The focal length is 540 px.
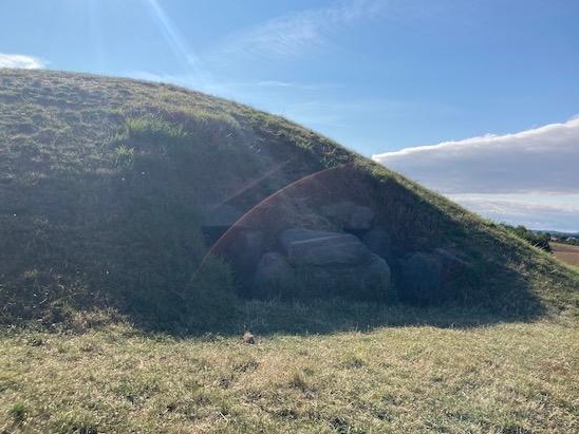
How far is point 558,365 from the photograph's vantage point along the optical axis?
639 cm

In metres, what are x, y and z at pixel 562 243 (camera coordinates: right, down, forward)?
(14.98, 1.45, 29.66)

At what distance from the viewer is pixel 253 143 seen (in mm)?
15065

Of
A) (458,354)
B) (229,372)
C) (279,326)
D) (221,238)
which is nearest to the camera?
(229,372)

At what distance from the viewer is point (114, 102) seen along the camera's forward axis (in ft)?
49.5

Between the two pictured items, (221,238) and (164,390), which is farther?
(221,238)

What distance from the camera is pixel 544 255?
1488 cm

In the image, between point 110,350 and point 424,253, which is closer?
point 110,350

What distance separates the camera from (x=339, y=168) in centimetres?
1519

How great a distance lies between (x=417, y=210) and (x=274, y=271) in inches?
216

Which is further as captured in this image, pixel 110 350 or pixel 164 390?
pixel 110 350

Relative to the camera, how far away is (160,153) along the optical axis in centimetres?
1232

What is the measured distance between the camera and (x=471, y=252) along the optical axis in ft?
43.5

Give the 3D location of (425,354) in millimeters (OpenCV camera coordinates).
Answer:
(1688, 1709, 6685)

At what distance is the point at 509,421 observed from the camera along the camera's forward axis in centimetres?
473

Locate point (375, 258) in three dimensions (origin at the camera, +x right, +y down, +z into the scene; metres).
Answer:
(1.88, 0.90, 11.74)

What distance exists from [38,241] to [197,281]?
2627 millimetres

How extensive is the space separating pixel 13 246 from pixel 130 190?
2900 mm

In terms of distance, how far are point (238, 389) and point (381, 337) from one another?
11.3 feet

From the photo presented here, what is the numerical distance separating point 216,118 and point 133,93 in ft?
10.5

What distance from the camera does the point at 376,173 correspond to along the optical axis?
15.3m

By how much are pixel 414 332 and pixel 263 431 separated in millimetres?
4682

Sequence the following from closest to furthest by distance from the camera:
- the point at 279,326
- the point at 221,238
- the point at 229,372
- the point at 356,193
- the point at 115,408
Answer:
the point at 115,408, the point at 229,372, the point at 279,326, the point at 221,238, the point at 356,193
